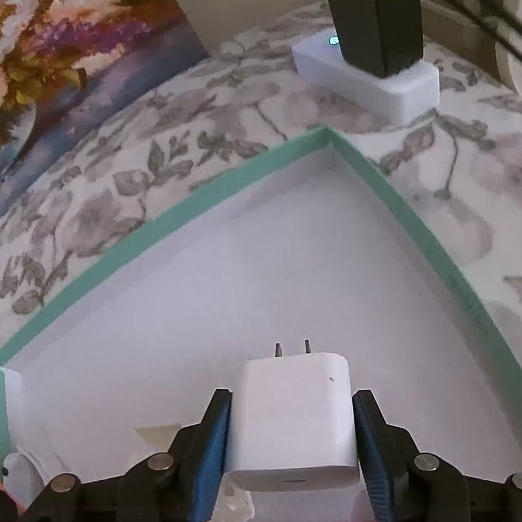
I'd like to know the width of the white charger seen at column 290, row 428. My estimate is 39 mm.
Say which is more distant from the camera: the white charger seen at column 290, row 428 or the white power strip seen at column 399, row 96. I'd go with the white power strip.
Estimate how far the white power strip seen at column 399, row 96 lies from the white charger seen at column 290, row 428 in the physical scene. ~191 mm
